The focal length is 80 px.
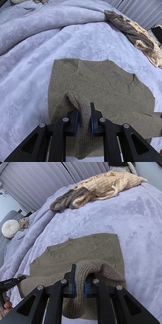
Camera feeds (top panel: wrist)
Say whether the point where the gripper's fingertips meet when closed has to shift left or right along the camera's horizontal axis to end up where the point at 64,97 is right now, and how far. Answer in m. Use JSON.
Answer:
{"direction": "left", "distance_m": 0.033}

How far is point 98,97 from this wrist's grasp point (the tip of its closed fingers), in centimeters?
7.7

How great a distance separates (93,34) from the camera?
0.921 ft

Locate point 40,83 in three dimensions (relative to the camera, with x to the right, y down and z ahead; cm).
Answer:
(-10.2, 0.5, 17.6)

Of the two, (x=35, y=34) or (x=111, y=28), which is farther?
(x=111, y=28)

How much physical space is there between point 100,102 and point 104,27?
402 mm

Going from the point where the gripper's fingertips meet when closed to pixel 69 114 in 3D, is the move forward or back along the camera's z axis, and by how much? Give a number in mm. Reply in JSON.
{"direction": "back", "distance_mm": 38}

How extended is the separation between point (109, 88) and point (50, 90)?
0.163 m

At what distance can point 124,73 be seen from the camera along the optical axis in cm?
25.2

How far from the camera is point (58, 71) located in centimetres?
18.2

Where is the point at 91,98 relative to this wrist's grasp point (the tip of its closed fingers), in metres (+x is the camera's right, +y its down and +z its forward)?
(0.020, 0.001, 0.060)

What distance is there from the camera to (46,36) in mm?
231

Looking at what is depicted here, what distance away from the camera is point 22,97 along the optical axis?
150 mm

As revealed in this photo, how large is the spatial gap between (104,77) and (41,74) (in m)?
0.177

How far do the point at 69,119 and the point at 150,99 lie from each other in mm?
372

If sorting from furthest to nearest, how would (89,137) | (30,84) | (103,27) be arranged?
(103,27), (30,84), (89,137)

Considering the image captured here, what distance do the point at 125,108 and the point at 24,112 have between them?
28.5cm

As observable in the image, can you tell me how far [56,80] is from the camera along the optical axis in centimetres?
17.5

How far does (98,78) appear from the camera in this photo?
0.215 meters

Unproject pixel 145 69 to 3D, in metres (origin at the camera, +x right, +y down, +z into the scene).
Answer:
(0.331, -0.063, 0.292)

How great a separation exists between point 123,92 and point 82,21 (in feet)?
1.199

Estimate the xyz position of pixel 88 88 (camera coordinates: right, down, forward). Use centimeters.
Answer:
(1.8, 2.0, 19.5)

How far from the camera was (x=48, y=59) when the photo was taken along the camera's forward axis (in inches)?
8.04

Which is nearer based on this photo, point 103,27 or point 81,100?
point 81,100

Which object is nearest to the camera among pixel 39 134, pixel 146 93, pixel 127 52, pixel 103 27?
pixel 39 134

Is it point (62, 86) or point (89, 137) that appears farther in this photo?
point (62, 86)

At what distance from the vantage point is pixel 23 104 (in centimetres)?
14.5
